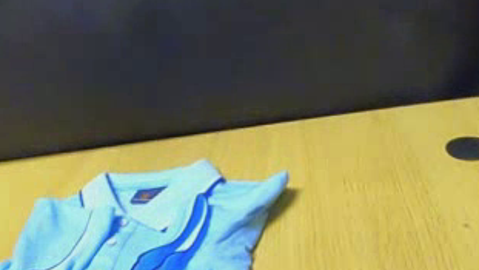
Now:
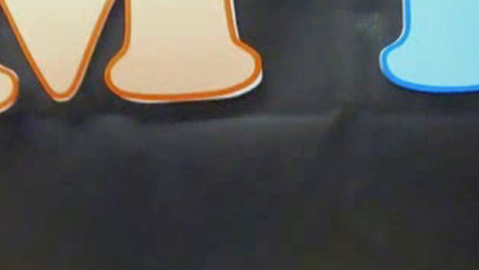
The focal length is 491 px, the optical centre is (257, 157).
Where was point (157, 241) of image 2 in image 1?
[152, 30]
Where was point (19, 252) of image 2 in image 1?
[48, 65]
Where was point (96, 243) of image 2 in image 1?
[105, 42]
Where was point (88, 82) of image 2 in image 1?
out of view
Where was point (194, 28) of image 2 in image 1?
out of view
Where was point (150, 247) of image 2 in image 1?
[147, 36]
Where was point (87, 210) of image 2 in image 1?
[93, 17]
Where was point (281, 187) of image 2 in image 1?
out of view
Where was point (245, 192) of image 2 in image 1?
out of view
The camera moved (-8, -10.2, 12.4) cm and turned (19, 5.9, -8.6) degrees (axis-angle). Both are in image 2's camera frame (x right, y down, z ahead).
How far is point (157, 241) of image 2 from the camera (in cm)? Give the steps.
Match in image 1: (152, 30)
Lens distortion: too large to triangulate
Estimated depth ≈ 49.4 cm
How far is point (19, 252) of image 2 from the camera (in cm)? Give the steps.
Match in image 1: (48, 65)
Lens distortion: too large to triangulate
Estimated depth ≈ 49.1 cm
